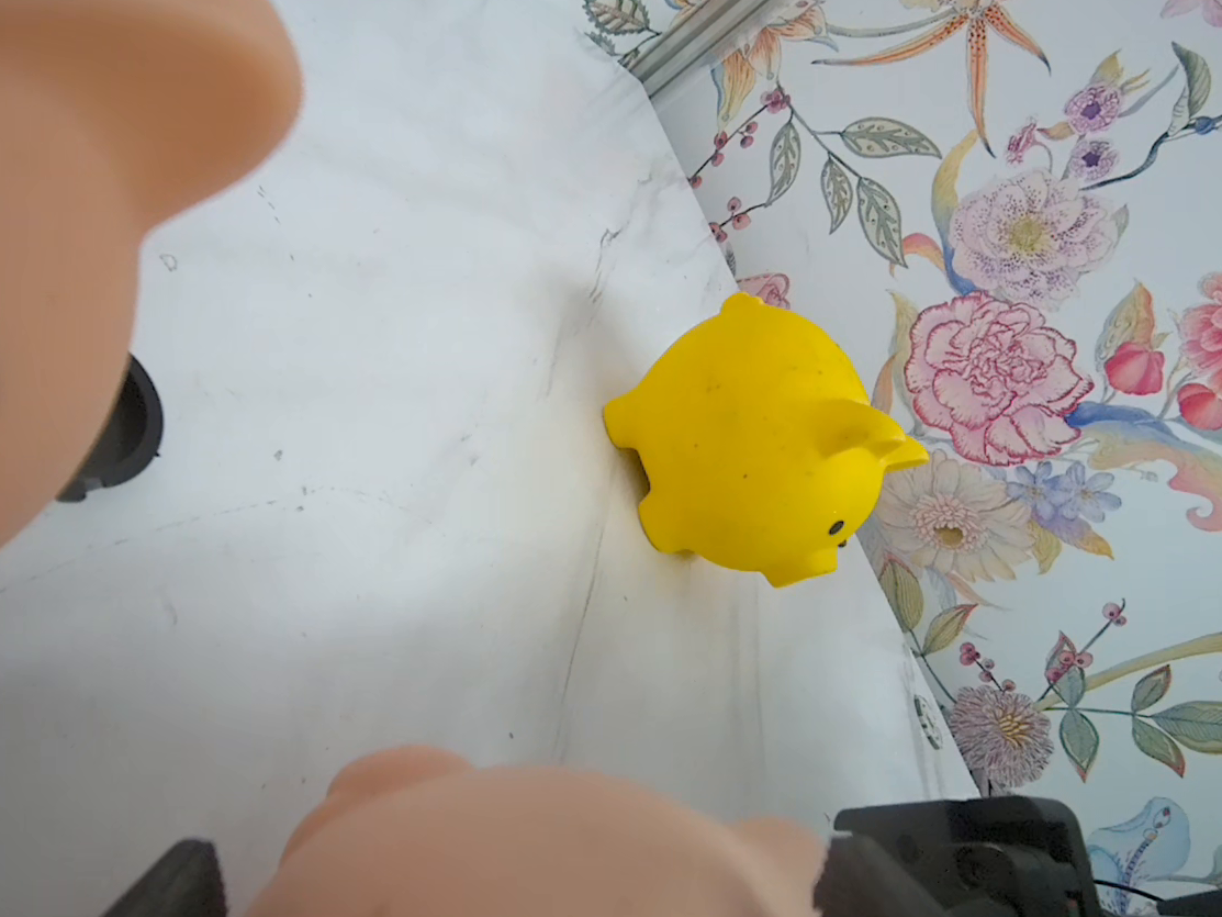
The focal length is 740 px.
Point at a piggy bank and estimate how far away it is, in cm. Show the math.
Location: (755, 432)
Opposite edges: (655, 547), (852, 366)
Apparent span = sqrt((852 - 655)**2 + (547 - 366)**2) = 268 px
Physical span ~ 10.9 cm
Depth = focal length * physical span / apparent span = 740 * 10.9 / 268 = 30.1 cm
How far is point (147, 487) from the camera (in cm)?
15.6
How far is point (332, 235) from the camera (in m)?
0.24
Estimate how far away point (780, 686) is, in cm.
38.5
